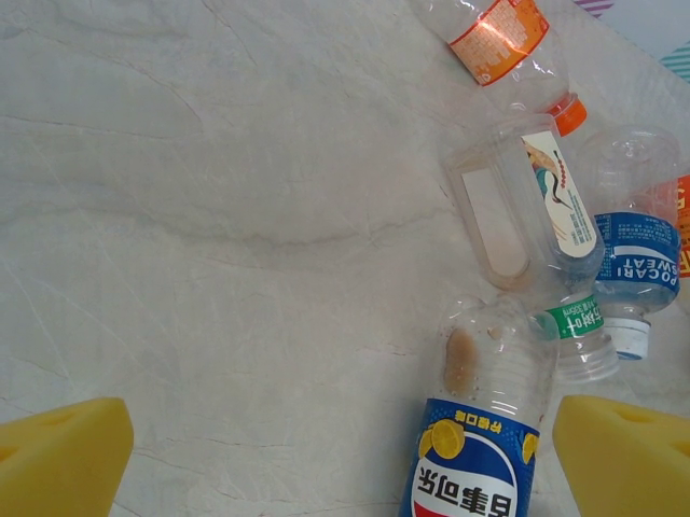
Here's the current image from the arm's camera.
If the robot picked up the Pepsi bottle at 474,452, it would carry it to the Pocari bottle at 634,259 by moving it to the right in the frame.
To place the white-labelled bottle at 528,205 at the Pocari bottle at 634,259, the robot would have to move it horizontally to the right in the image.
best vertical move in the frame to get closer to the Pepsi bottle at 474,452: down
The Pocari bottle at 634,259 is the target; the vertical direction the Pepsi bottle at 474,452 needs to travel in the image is up.
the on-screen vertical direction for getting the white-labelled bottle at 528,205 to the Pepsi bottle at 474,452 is down
